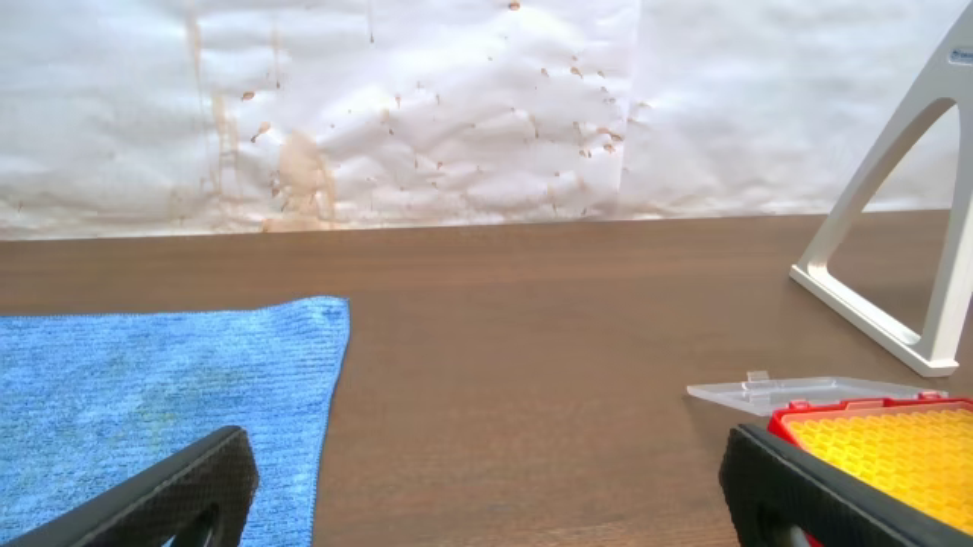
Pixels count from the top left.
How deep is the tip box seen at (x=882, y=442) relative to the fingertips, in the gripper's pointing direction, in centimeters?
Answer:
13.0 centimeters
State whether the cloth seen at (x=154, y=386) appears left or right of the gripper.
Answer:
left
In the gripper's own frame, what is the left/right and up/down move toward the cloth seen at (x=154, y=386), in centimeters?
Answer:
left by 24.7 centimeters, down by 15.7 centimeters
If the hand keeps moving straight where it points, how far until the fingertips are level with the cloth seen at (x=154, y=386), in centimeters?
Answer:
19.6 centimeters
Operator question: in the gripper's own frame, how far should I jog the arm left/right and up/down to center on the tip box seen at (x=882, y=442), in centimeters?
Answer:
right by 20.2 centimeters, down by 11.6 centimeters
